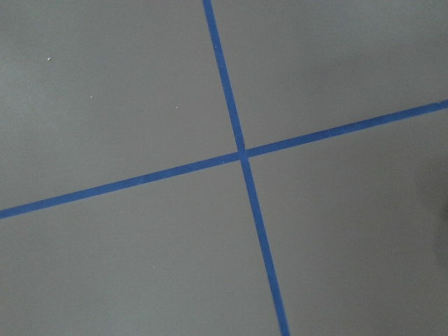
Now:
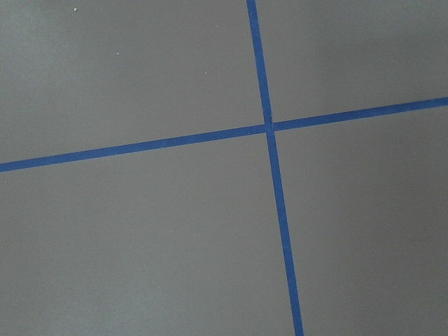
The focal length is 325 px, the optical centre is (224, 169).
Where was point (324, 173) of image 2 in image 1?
[301, 194]
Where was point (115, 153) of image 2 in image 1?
[94, 193]
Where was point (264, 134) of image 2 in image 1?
[238, 162]
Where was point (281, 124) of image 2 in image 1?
[254, 150]
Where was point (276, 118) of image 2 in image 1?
[248, 145]
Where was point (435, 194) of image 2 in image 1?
[415, 205]
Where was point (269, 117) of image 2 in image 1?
[242, 144]
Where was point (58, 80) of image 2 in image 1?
[35, 127]
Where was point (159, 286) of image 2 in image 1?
[147, 324]
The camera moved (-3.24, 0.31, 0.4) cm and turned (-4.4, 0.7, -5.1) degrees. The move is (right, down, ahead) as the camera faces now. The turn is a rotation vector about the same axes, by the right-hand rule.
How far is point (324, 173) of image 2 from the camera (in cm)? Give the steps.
Same point in image 1: (301, 194)
Lens distortion: small
Without the rotation = (301, 194) rotated by (4.4, -0.7, 5.1) degrees = (295, 176)
Shift in x = 295 - 324 = -29 px
Pixels from centre = 295 - 224 = 71 px
Depth = (focal length * move right - pixels from centre * move ahead) / shift = (325 * (-3.24) - 71 * 0.4) / (-29) = (-1053 - 28.4) / (-29) = -1081.4 / (-29) = 37.3 cm
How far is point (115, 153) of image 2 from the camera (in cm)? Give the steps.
Same point in image 1: (94, 193)
Lens distortion: small
Without the rotation = (94, 193) rotated by (4.4, -0.7, 5.1) degrees = (89, 156)
Shift in x = 89 - 115 = -26 px
Pixels from centre = 89 - 224 = -135 px
Depth = (focal length * move right - pixels from centre * move ahead) / shift = (325 * (-3.24) - (-135) * 0.4) / (-26) = (-1053 - (-54)) / (-26) = -999 / (-26) = 38.4 cm
